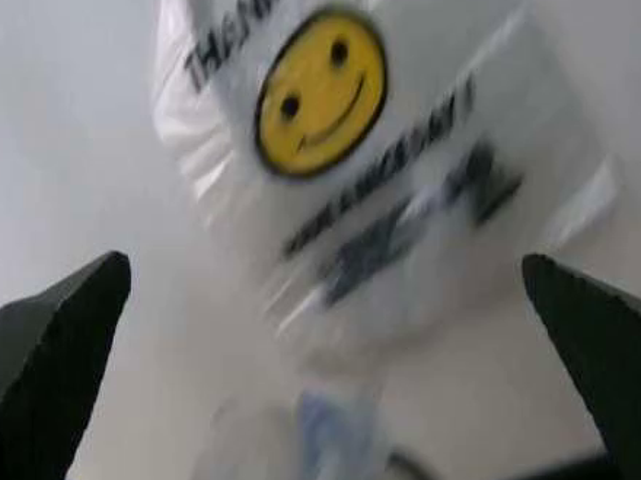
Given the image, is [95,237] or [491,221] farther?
[95,237]

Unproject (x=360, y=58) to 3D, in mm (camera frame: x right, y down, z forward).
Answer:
(30, -108, 384)

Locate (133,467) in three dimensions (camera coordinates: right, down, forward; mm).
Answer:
(-311, 283, 751)

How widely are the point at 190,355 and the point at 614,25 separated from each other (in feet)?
1.650

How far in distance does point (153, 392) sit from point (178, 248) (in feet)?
0.687

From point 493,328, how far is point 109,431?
1.969 ft

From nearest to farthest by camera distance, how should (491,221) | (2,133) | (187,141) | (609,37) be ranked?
(609,37) → (491,221) → (187,141) → (2,133)

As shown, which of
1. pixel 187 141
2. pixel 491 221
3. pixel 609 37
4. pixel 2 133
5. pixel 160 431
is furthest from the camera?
pixel 160 431

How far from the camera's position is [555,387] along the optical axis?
17.99 inches

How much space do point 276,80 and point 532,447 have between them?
0.368 metres

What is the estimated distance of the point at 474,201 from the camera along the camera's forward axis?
0.393 meters

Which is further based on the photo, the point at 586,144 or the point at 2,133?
the point at 2,133

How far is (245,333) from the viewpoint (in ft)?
1.823

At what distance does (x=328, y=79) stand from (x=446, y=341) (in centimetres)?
22.1

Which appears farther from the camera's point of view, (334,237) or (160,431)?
(160,431)

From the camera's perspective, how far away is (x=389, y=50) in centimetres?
37.3

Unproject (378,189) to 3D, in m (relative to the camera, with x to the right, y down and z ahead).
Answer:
(0.048, -0.032, 0.414)

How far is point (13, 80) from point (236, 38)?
12.27 inches

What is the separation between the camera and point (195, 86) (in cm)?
42.4

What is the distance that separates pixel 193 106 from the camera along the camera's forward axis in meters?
0.434

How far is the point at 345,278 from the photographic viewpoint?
1.498ft

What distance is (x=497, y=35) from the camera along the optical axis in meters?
0.355

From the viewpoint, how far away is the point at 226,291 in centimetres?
54.2
